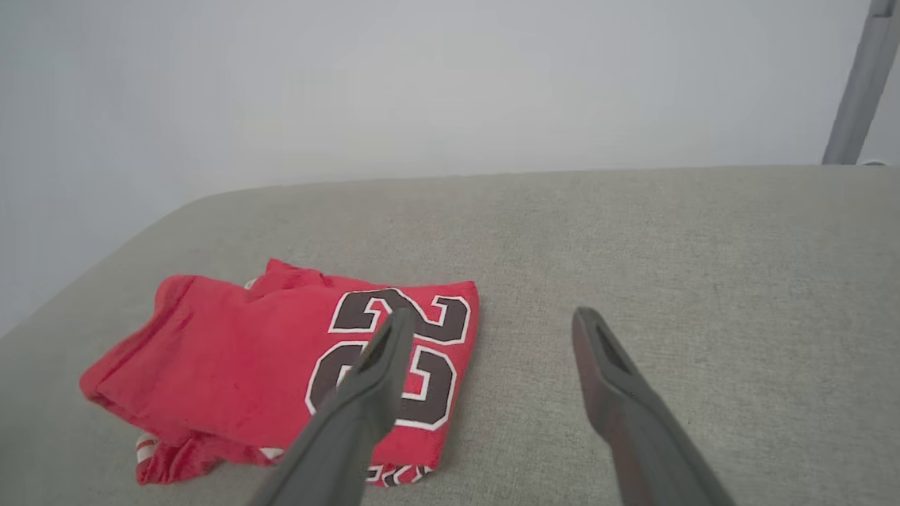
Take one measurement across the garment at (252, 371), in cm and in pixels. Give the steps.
Real size ≈ 22.3 cm
Edges: (86, 370), (465, 374)
Apparent size = √((465 - 86)² + (374 - 370)²) = 379 px
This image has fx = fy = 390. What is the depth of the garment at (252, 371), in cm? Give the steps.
Depth = focal length × real size / apparent size = 390 × 22.3 / 379 = 22.9 cm
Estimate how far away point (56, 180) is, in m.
0.768
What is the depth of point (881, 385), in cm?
19.2
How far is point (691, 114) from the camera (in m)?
0.524
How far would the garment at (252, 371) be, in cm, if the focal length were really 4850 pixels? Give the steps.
Depth = focal length × real size / apparent size = 4850 × 22.3 / 379 = 285.4 cm
